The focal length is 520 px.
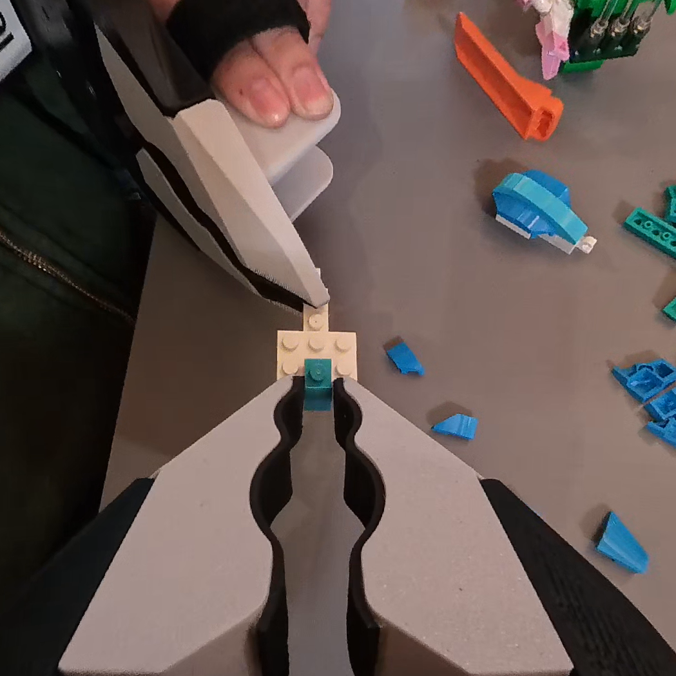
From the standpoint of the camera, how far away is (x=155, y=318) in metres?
0.23

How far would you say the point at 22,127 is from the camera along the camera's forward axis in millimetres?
256

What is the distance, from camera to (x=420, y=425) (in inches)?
7.87

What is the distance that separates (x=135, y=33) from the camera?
6.09 inches

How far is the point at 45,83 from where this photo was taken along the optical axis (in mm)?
265

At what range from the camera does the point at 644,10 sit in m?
0.24
